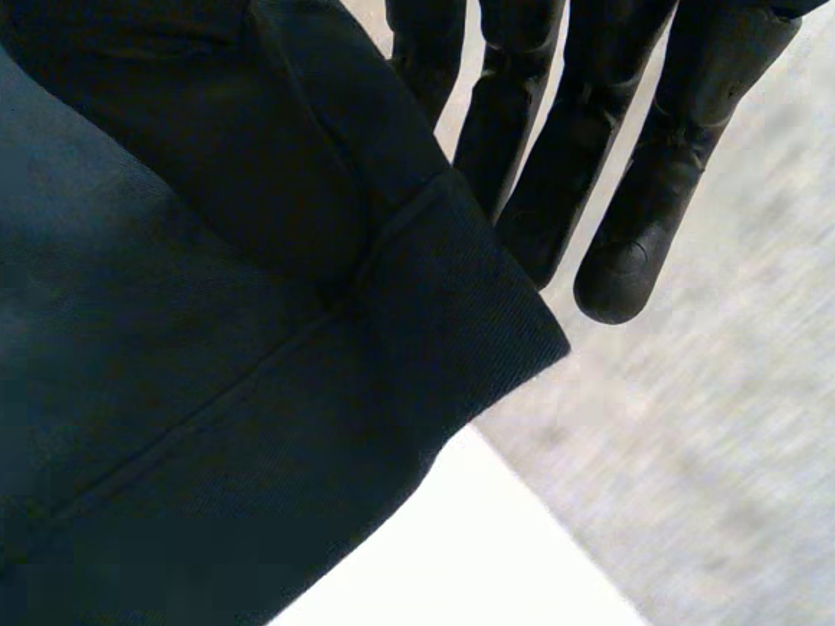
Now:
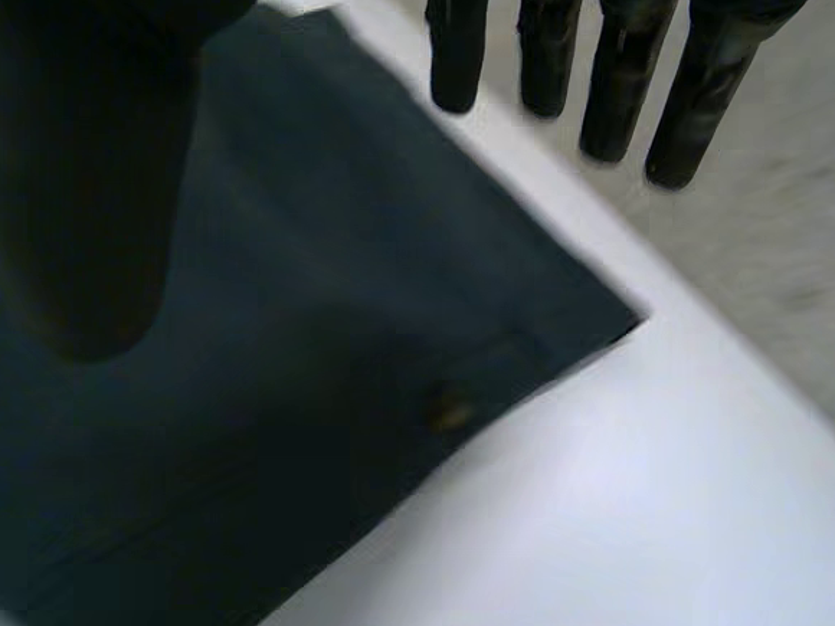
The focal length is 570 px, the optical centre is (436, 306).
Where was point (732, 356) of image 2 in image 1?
[492, 494]
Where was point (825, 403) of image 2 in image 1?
[574, 530]
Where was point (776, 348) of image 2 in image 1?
[535, 480]
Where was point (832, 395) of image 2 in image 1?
[579, 522]
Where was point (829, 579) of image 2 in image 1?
out of view
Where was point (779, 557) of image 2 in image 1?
out of view
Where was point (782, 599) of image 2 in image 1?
out of view
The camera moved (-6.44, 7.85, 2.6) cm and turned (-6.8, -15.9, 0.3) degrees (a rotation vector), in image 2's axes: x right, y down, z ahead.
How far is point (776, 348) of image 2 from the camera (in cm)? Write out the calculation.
Match in image 1: (535, 480)
Lens distortion: small
Without the rotation = (535, 480) rotated by (6.8, 15.9, -0.3) degrees = (706, 419)
Parallax in y = 419 - 348 = 71 px
Pixels from centre = 419 - 306 = 113 px
Depth = (focal length × move down - pixels from centre × move ahead) / parallax = (570 × 7.85 - 113 × 2.6) / 71 = (4474.5 - 293.8) / 71 = 4180.7 / 71 = 58.9 cm
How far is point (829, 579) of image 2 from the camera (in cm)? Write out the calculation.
Match in image 1: out of view, so can't triangulate
Depth ≈ 35.0 cm
